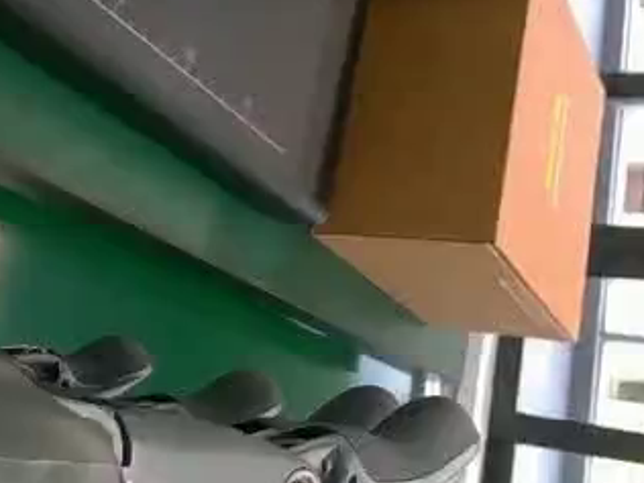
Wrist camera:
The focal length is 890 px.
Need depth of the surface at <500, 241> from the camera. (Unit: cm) 49.5
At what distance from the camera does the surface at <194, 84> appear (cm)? 38.5
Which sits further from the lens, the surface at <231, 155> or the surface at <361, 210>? surface at <361, 210>
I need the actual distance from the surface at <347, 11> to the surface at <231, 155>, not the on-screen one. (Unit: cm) 14.5
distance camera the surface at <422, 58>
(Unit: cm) 52.0
